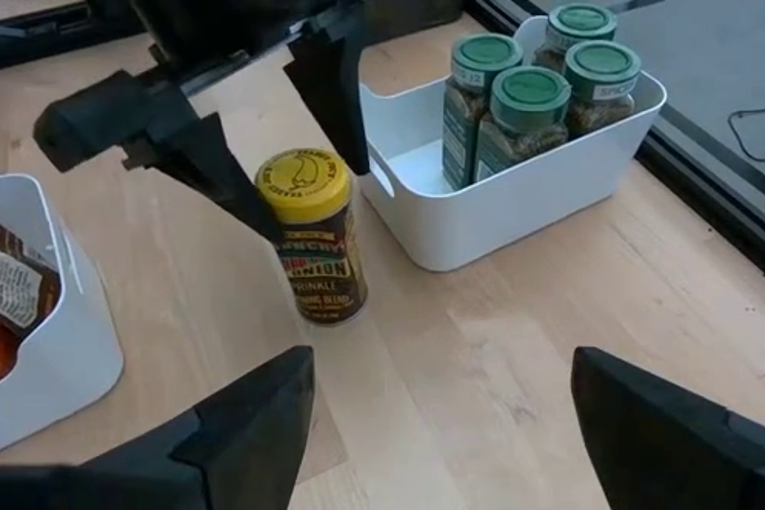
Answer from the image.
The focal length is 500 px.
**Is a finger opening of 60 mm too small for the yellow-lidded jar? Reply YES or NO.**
NO

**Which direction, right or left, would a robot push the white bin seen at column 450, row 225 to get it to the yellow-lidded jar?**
left

